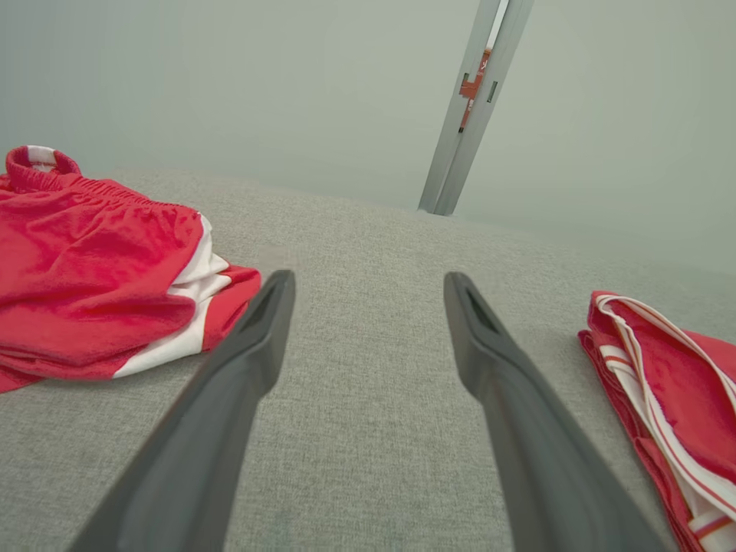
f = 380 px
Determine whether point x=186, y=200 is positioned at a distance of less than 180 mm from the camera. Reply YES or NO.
NO
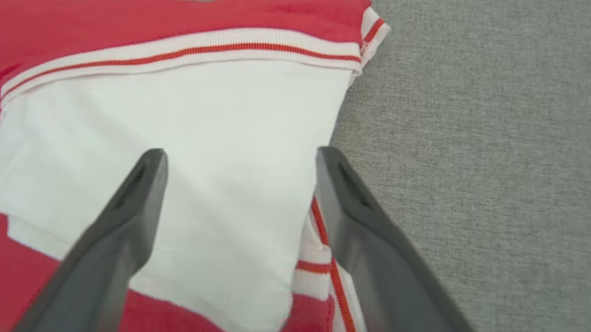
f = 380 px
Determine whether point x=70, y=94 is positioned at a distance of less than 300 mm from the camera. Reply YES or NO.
YES
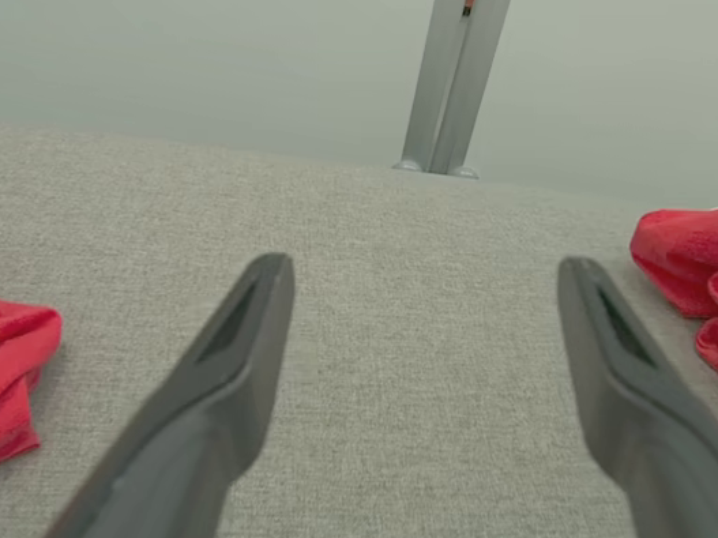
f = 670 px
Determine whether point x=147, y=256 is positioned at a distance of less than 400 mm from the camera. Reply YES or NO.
YES
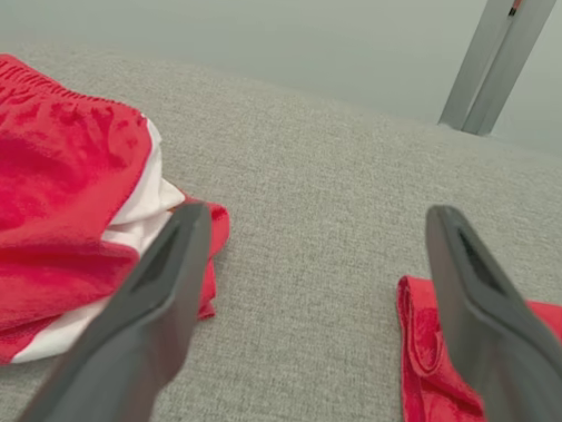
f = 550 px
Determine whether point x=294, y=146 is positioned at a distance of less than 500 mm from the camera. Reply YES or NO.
YES
